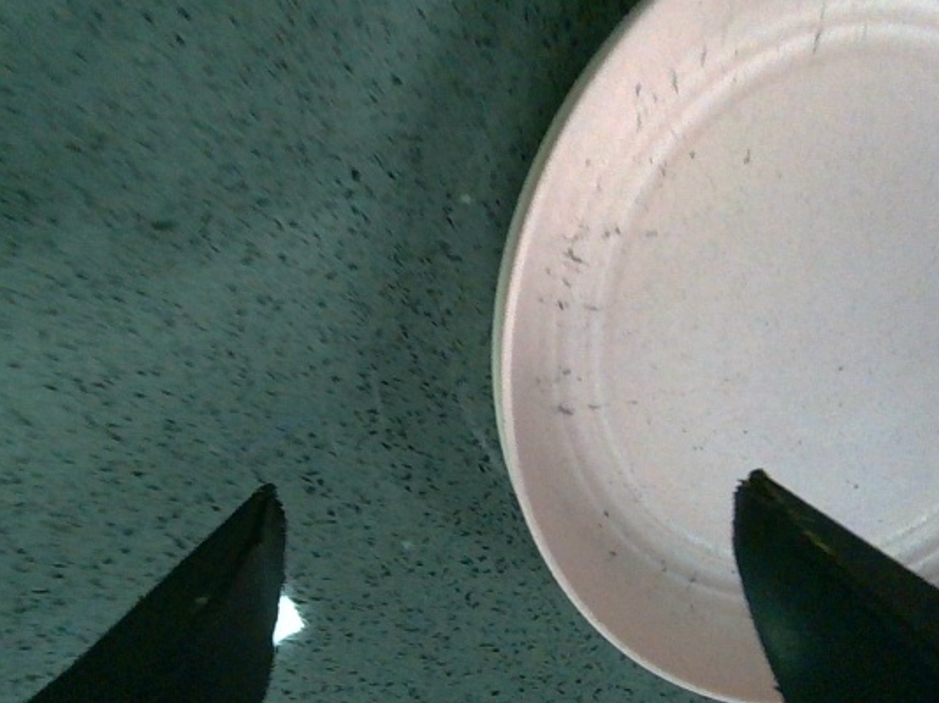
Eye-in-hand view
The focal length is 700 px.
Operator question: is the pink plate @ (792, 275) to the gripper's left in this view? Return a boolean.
False
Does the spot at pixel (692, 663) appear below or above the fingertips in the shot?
In the shot, the spot at pixel (692, 663) is below the fingertips.
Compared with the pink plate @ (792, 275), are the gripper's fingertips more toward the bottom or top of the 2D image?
The gripper's fingertips are closer to the bottom edge than the pink plate @ (792, 275).
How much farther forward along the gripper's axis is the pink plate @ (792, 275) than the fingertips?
4.3 in in the pointing direction.
